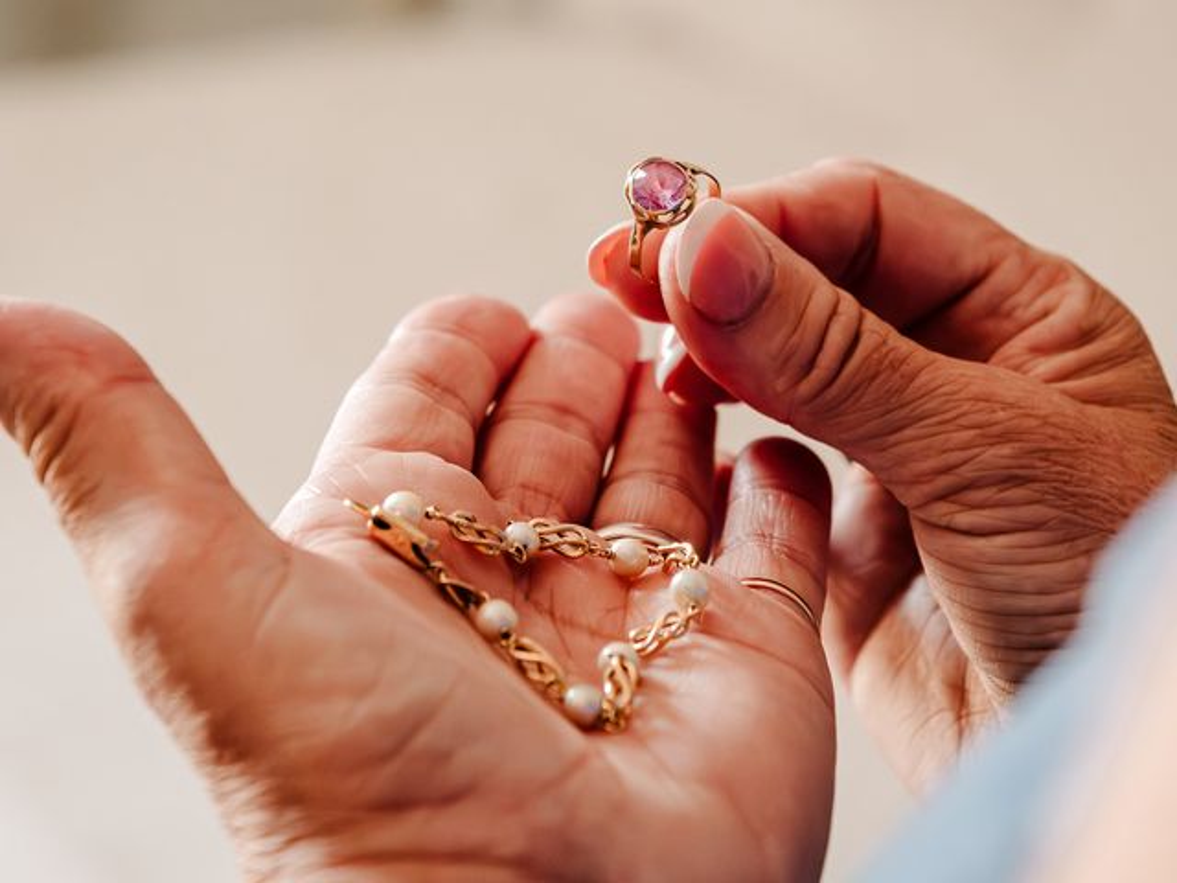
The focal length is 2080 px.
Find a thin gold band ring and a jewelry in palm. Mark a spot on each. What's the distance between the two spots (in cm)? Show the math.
Thin gold band ring: at (786, 596), depth ~ 34.8 cm
Jewelry in palm: at (565, 543), depth ~ 34.2 cm
Gap in the image plane ~ 3.8 cm
Depth gap = 34.8 - 34.2 = 0.6 cm
Total distance = sqrt(gap in the image plane**2 + depth gap**2) = sqrt(3.8**2 + 0.6**2) = 3.8 cm
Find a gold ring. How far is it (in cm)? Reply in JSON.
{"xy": [661, 199], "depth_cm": 34.2}
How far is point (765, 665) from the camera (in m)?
0.321
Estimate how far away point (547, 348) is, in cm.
39.6
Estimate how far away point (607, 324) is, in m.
0.406
